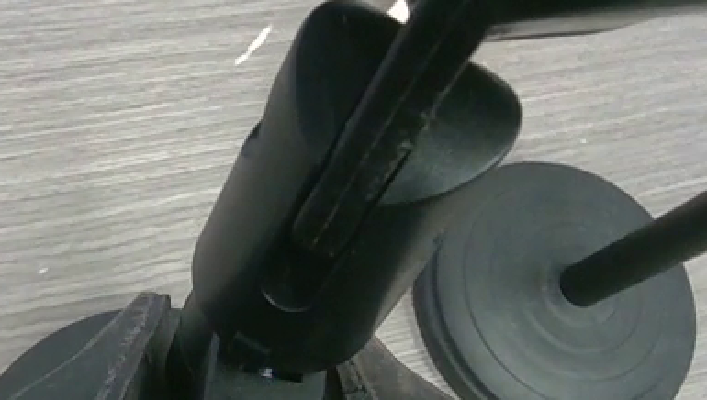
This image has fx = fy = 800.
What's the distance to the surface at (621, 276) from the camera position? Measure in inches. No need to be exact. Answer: 11
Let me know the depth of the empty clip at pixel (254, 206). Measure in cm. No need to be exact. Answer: 8
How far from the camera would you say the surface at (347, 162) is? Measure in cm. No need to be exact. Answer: 7
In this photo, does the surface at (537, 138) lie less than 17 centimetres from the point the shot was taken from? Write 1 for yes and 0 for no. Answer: 0
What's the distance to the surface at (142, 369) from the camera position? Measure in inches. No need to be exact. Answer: 4
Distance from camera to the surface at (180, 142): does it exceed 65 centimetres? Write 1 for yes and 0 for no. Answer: 0
